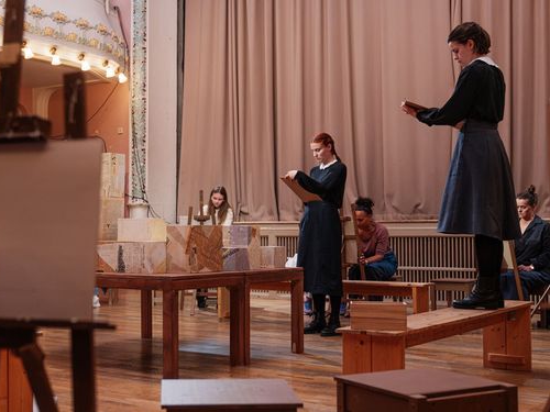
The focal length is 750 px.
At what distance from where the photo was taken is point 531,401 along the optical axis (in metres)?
3.15

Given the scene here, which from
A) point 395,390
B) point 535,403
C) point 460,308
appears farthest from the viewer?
point 460,308

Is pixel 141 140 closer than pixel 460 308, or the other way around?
pixel 460 308

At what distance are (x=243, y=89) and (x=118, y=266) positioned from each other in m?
5.23

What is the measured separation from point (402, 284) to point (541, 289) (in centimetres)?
112

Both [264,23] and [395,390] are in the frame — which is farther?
[264,23]

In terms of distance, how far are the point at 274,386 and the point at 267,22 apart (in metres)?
7.07

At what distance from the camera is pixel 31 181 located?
1473mm

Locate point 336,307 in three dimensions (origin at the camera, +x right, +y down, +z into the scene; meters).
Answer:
(0.41, 0.68, 5.07)

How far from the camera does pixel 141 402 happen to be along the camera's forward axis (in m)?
3.08

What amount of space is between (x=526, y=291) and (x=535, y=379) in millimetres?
1707

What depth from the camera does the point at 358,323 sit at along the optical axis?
3.05 metres

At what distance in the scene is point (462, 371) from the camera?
3.83 meters

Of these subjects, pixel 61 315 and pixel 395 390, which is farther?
pixel 395 390

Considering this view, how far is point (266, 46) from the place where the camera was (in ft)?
27.9

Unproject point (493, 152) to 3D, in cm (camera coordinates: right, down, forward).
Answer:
(98, -24, 342)

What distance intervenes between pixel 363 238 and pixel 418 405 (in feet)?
14.5

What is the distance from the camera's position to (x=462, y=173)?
135 inches

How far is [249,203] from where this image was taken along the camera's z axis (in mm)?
8575

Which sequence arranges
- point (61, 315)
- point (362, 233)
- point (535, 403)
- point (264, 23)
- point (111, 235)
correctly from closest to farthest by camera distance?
1. point (61, 315)
2. point (535, 403)
3. point (111, 235)
4. point (362, 233)
5. point (264, 23)

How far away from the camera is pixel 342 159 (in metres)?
7.88

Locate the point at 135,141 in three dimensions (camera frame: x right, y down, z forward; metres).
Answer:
(-1.72, -0.80, 9.17)

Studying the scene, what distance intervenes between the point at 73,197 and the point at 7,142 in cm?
20
